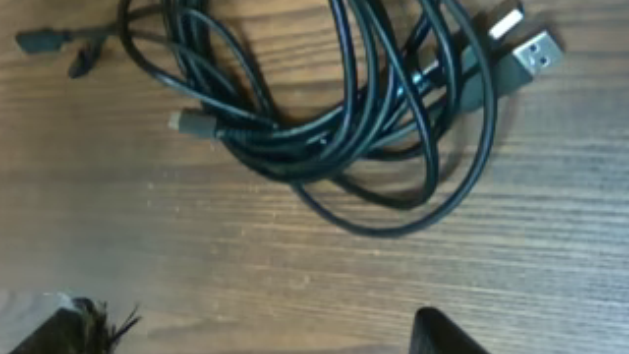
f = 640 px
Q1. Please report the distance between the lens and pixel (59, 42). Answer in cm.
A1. 30 centimetres

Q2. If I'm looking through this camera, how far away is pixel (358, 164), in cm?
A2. 27 centimetres

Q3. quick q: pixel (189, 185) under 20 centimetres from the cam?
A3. No

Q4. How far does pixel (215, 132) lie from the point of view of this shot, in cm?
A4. 28 centimetres

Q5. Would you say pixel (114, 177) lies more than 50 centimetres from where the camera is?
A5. No

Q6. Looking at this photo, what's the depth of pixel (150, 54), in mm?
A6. 302 millimetres

